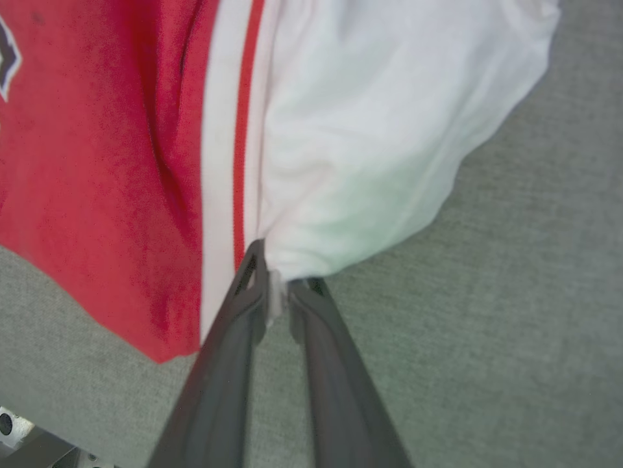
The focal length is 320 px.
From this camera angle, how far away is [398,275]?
0.383 ft

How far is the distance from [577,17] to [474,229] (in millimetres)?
89

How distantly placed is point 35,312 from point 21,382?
3.4 centimetres

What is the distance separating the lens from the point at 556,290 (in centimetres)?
11.6

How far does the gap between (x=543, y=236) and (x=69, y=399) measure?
0.648 feet

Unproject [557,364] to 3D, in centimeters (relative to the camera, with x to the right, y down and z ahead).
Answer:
(8.2, 4.4, 11.2)

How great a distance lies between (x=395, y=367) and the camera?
110mm

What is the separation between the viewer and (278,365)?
114 mm

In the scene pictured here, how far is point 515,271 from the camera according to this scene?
11.6 centimetres

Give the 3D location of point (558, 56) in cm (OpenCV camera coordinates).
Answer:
(8.9, -6.4, 11.9)

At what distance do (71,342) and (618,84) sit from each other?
9.27 inches

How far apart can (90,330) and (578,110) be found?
0.676ft

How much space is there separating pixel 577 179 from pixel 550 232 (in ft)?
0.07

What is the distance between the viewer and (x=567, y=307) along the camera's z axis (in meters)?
0.12

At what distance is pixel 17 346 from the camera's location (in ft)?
0.40

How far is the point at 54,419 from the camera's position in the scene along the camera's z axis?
0.408 feet

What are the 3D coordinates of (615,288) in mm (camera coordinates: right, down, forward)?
(104, 19, 115)

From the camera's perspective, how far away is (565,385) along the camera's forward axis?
0.11 meters
